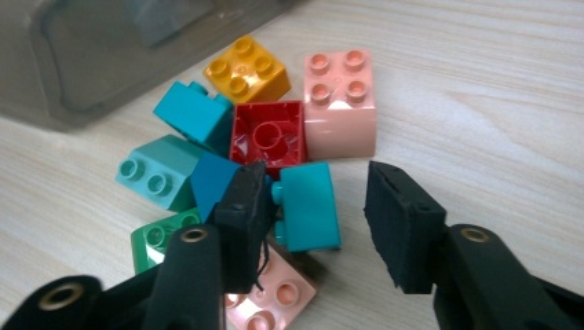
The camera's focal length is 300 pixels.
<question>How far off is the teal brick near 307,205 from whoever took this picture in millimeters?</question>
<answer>112 millimetres</answer>
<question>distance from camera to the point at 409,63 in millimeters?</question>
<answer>157 millimetres</answer>
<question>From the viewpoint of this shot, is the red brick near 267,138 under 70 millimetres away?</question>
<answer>nope</answer>
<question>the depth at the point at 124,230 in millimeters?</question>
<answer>157 millimetres</answer>
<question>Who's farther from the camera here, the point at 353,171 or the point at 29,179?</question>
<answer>the point at 29,179</answer>
